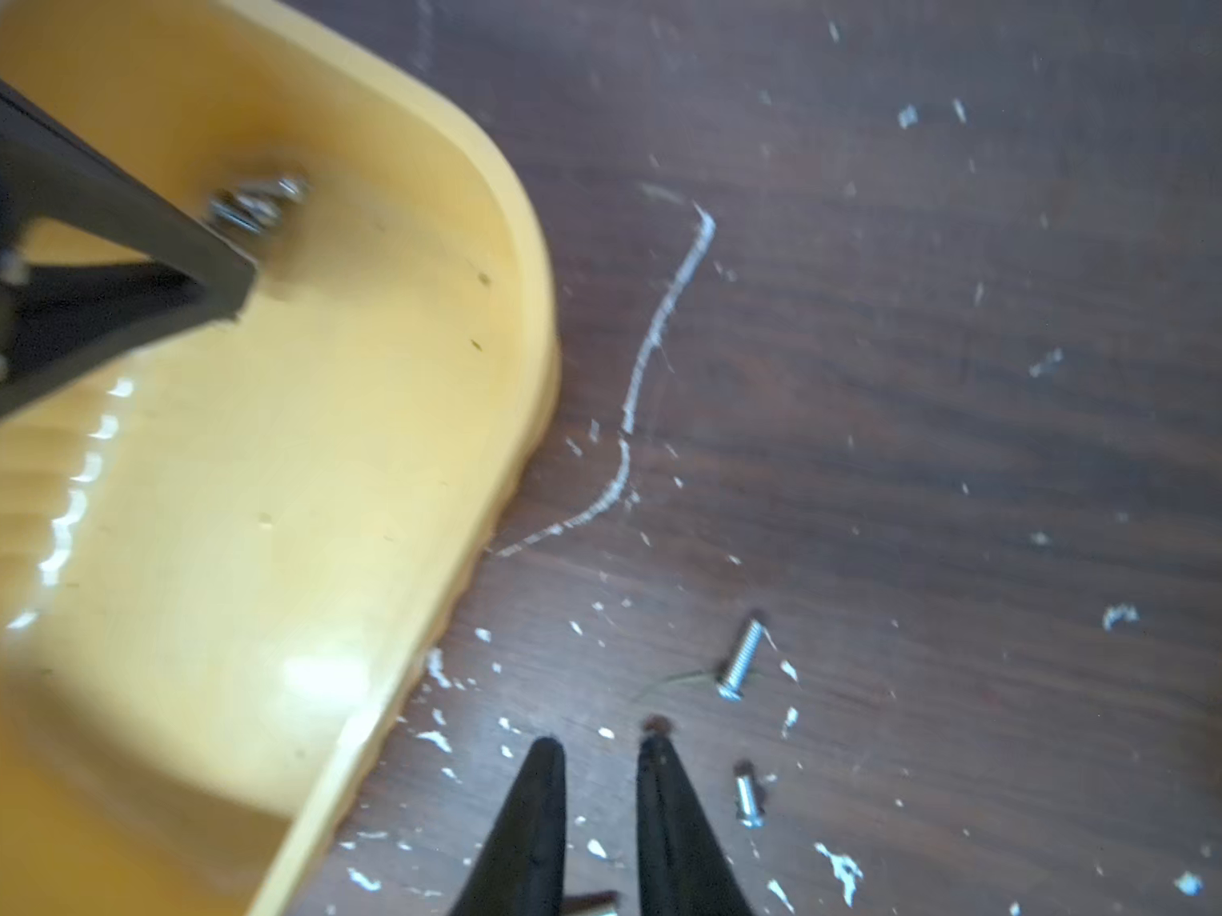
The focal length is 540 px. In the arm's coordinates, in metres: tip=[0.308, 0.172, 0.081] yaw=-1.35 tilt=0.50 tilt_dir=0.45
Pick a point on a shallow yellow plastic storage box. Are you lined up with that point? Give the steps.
Shallow yellow plastic storage box: at (135, 618)
Where the gripper would land: (622, 648)
Error right in the picture ≈ -0.174 m
Error up in the picture ≈ 0.003 m
Picture right, in the arm's axes = (cos(yaw), sin(yaw)) = (cos(-1.35), sin(-1.35)) = (0.219, -0.976)
Picture up, in the arm's axes = (-sin(yaw), cos(yaw)) = (0.976, 0.219)
Move = error right × picture right + error up × picture up = -0.174 × (0.219, -0.976) + 0.003 × (0.976, 0.219) = (-0.035, 0.170) m
Goal = tip + move = (0.308, 0.172) + (-0.035, 0.170) = (0.273, 0.342) m
Distance to move = √((-0.035)² + 0.170²) = 0.174 m
Lined up (within 0.02 m)? 0.174 ≥ 0.02, so no
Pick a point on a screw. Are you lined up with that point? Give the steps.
Screw: at (754, 631)
Where the gripper would land: (622, 648)
Error right in the picture ≈ 0.040 m
Error up in the picture ≈ 0.008 m
Picture right, in the arm's axes = (cos(yaw), sin(yaw)) = (cos(-1.35), sin(-1.35)) = (0.219, -0.976)
Picture up, in the arm's axes = (-sin(yaw), cos(yaw)) = (0.976, 0.219)
Move = error right × picture right + error up × picture up = 0.040 × (0.219, -0.976) + 0.008 × (0.976, 0.219) = (0.017, -0.037) m
Goal = tip + move = (0.308, 0.172) + (0.017, -0.037) = (0.325, 0.135) m
Distance to move = √(0.017² + (-0.037)²) = 0.041 m
Lined up (within 0.02 m)? 0.041 ≥ 0.02, so no
